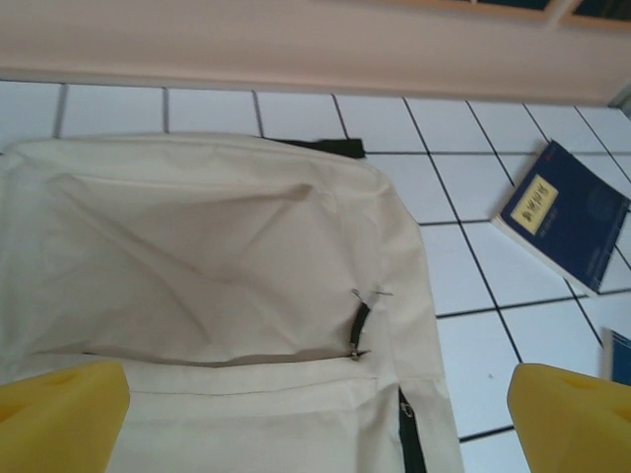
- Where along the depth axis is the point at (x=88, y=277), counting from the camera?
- Approximately 29.5 centimetres.
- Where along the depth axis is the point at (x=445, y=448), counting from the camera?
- Approximately 29.6 centimetres.
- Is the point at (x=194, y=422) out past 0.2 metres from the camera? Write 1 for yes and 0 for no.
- 1
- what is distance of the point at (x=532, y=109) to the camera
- Approximately 57.2 centimetres.
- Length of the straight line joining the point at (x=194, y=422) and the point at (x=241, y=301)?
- Approximately 8.7 centimetres.
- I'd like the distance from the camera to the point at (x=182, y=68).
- Approximately 45.2 centimetres.
